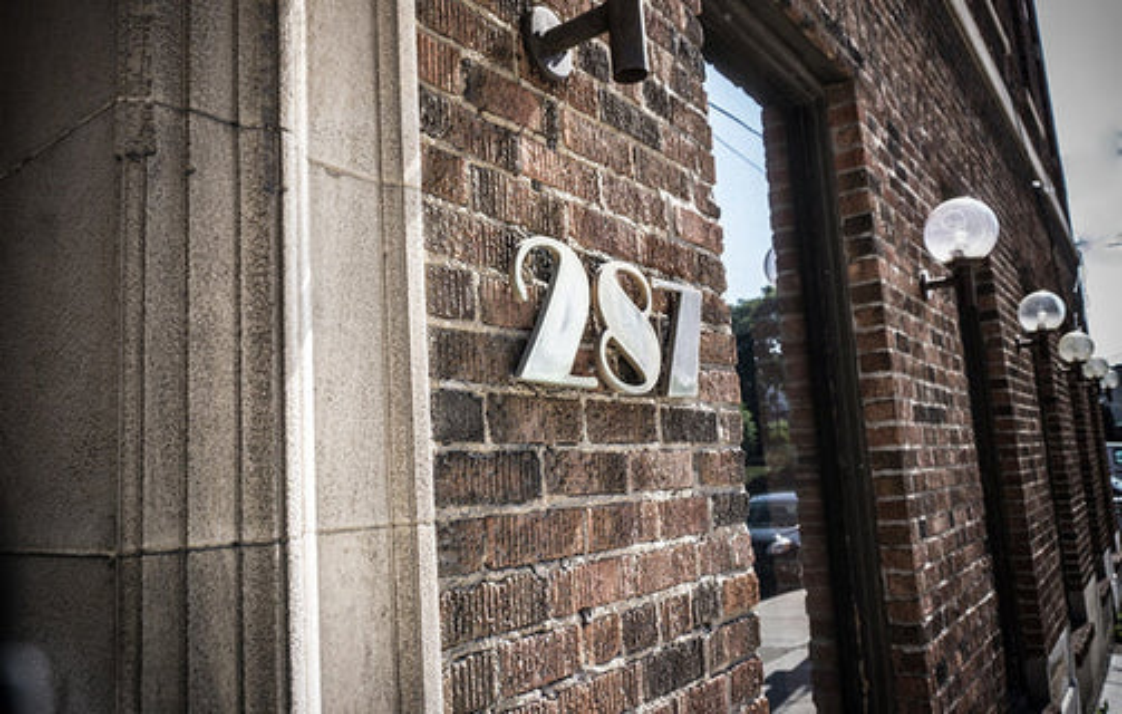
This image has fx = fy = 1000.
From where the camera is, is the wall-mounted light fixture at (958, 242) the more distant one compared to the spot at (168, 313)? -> yep
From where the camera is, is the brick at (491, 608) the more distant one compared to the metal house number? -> nope
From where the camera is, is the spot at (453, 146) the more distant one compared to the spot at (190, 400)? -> yep
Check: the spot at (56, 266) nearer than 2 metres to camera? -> yep
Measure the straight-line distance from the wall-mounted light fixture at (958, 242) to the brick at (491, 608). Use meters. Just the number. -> 2.43
